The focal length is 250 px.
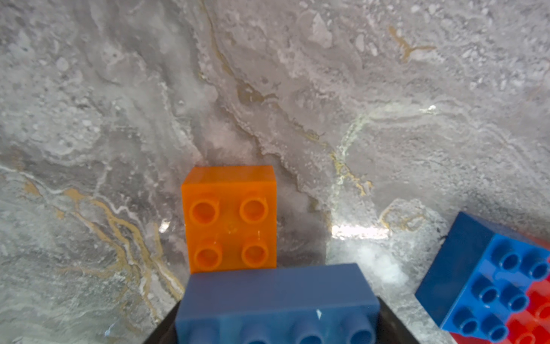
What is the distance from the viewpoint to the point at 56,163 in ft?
0.319

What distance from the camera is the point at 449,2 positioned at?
0.300 ft

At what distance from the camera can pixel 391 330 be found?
76 mm

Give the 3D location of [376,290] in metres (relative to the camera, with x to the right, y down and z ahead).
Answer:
(0.051, 0.056, 0.128)

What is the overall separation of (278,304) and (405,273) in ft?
0.264

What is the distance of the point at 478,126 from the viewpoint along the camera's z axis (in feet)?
0.351

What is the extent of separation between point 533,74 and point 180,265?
16.9 centimetres

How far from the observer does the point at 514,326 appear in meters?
0.117

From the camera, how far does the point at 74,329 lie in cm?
12.0

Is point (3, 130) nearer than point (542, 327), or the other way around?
point (3, 130)

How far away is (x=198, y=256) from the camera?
89mm

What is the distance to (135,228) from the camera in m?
0.108

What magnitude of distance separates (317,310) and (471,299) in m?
0.080

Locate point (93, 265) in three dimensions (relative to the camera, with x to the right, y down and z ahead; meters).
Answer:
(-0.077, 0.037, 0.111)

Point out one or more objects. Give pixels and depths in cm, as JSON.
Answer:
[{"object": "counter", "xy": [78, 81], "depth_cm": 9.0}]

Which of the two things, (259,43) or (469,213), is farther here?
(469,213)

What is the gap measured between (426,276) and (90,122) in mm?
162
